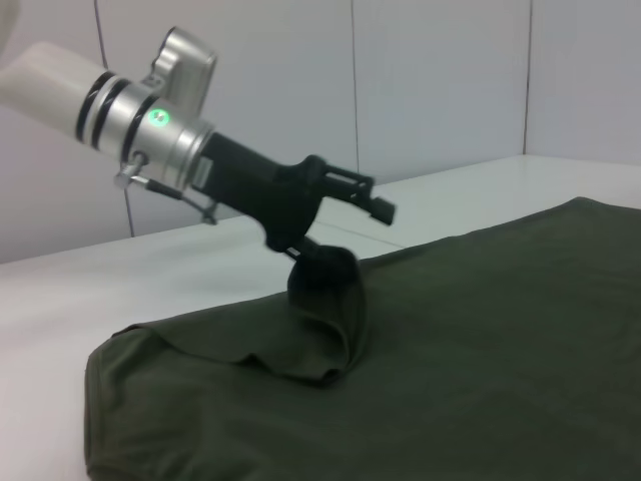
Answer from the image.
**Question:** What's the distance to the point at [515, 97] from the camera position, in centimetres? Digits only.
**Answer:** 120.9

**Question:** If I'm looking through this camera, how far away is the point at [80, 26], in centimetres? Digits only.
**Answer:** 77.4

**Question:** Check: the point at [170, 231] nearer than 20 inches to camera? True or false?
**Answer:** false

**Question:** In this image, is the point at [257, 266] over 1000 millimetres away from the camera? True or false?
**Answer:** false

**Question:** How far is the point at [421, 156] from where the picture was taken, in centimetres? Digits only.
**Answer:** 113.2

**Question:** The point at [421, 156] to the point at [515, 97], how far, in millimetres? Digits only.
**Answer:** 246

